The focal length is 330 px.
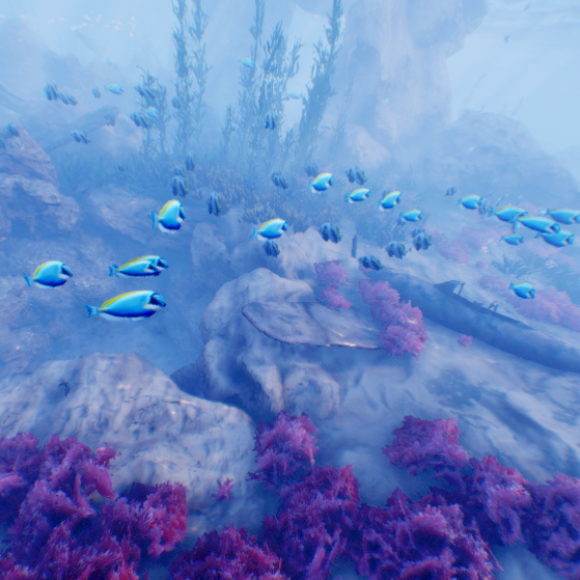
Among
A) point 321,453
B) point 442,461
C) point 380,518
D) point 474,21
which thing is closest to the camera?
point 380,518

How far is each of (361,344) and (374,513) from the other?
12.8ft

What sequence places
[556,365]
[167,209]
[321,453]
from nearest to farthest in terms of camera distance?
[167,209] → [321,453] → [556,365]

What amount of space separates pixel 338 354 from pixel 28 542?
6.96m

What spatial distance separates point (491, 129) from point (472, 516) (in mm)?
23743

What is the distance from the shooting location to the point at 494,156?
20934mm

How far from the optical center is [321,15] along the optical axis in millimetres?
28786

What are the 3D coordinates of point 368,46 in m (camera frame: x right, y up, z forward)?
(4.43, 13.84, 19.59)

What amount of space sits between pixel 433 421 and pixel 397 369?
199 centimetres

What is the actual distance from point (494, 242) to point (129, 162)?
18.6 m

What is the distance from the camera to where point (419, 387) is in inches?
302

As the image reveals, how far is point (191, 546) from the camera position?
14.4 feet

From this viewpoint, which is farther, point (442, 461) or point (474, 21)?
point (474, 21)

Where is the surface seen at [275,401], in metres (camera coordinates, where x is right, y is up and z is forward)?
(-0.34, -2.50, 7.35)

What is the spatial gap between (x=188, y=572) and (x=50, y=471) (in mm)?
2589

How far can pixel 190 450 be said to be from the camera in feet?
19.9

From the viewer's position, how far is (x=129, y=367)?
737cm

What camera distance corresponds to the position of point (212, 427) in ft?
21.5

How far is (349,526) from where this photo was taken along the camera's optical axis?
470cm

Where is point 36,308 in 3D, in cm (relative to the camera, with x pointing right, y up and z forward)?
(-942, -71, 1188)

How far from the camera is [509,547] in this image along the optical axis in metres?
4.50

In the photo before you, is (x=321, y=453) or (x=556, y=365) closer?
(x=321, y=453)

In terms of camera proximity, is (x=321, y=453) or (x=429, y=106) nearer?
(x=321, y=453)
